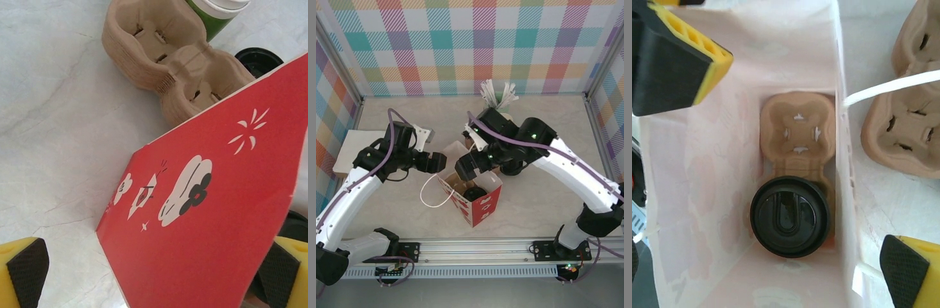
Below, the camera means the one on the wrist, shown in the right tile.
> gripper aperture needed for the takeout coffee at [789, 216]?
Around 3.3 inches.
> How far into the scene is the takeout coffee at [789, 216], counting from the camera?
Around 10.5 inches.
